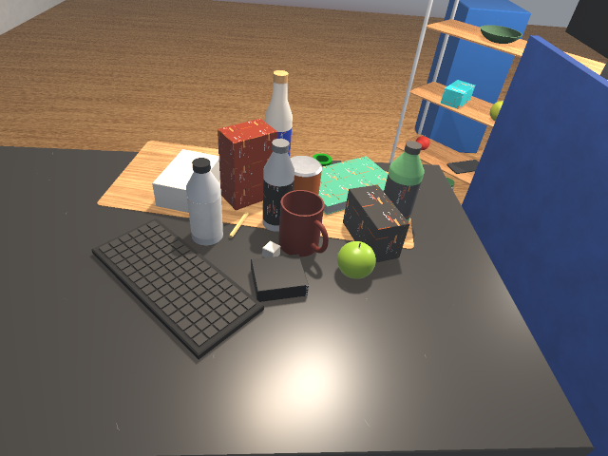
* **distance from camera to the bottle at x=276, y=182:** 764 millimetres
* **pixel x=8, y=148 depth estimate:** 989 millimetres
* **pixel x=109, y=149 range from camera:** 2196 millimetres
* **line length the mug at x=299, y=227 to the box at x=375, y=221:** 134 millimetres
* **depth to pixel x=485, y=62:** 2138 millimetres
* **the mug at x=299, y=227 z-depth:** 743 millimetres
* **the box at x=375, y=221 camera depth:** 750 millimetres
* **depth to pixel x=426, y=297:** 741 millimetres
